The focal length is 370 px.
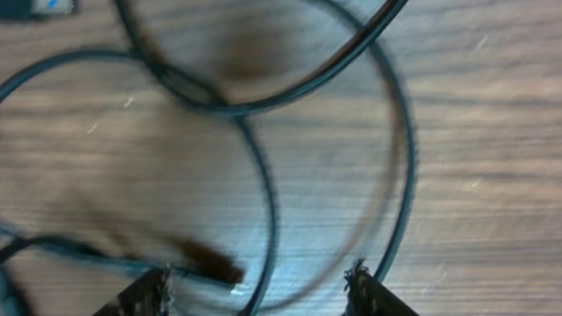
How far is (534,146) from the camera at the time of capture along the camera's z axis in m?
0.152

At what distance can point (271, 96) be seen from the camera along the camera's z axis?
142 millimetres

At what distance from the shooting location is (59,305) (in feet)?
0.554

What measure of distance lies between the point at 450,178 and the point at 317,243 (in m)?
0.062

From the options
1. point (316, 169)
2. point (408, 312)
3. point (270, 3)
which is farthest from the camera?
point (316, 169)

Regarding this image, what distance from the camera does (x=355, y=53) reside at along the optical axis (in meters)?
0.138

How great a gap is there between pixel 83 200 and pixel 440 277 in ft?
0.534

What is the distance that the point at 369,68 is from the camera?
14.0 cm

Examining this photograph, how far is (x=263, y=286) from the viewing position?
16.7 cm

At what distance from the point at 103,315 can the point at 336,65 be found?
111mm

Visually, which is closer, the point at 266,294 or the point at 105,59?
the point at 105,59

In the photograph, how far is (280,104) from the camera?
0.143 metres

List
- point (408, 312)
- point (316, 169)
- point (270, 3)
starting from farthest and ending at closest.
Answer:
point (316, 169), point (270, 3), point (408, 312)

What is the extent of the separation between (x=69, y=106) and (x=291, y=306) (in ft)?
0.430

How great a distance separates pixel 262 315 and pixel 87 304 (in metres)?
0.084

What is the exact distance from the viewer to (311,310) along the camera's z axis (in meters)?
0.174

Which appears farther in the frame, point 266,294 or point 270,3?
point 266,294

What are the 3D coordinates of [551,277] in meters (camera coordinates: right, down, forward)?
(0.123, 0.054, 0.172)

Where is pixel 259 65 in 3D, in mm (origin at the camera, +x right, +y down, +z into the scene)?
(-8, -35, 138)

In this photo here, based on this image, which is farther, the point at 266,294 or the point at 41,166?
the point at 266,294

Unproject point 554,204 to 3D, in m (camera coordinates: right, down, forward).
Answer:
(0.116, 0.020, 0.160)

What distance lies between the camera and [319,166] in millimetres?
151

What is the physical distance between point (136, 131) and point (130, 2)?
1.89 inches
